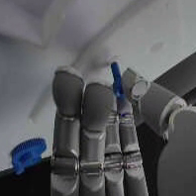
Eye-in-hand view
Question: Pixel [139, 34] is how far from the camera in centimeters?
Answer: about 11.5 centimeters

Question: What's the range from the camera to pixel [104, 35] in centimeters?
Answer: about 10.7 centimeters

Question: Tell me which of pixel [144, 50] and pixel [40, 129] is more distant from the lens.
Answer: pixel [40, 129]

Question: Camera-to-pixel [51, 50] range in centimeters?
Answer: about 10.4 centimeters

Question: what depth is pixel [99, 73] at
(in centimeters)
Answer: about 14.5 centimeters

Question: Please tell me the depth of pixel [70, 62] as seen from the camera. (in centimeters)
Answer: about 12.5 centimeters

